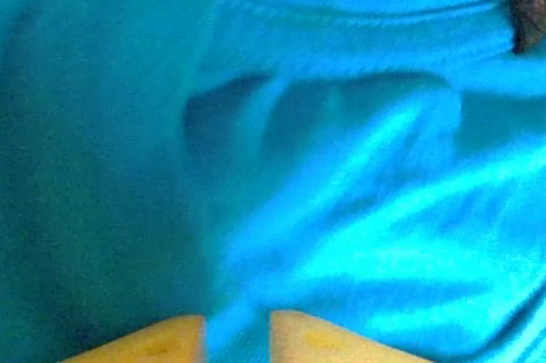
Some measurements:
Give the fingertip-relative position of the blue cloth seen at <76, 105>, gripper frame. (in cm) -> To bring the fingertips to the blue cloth seen at <76, 105>, the gripper must move 2.4cm left, 3.8cm up and 0.9cm forward.
